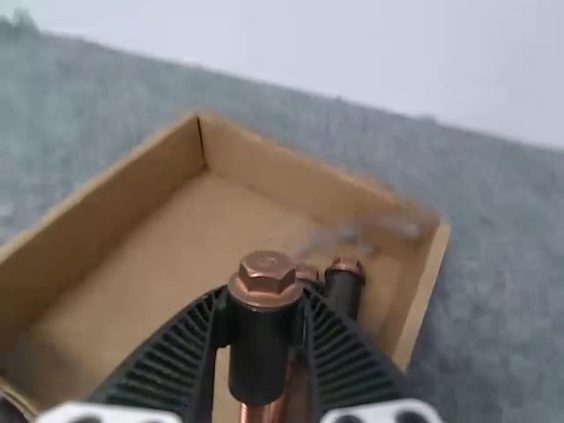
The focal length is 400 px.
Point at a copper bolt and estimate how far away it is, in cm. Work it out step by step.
Pixel: (263, 282)
Opposite edges: (231, 279), (294, 279)
Span in pixels = 294 − 231 = 63 px
Real span ≈ 1.9 cm
Depth = focal length × real span ÷ span in pixels = 400 × 1.9 ÷ 63 = 12.1 cm
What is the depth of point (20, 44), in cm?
34.3
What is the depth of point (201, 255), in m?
0.213
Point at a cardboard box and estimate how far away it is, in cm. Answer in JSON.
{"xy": [157, 233], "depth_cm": 22.0}
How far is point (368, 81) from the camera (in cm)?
29.6
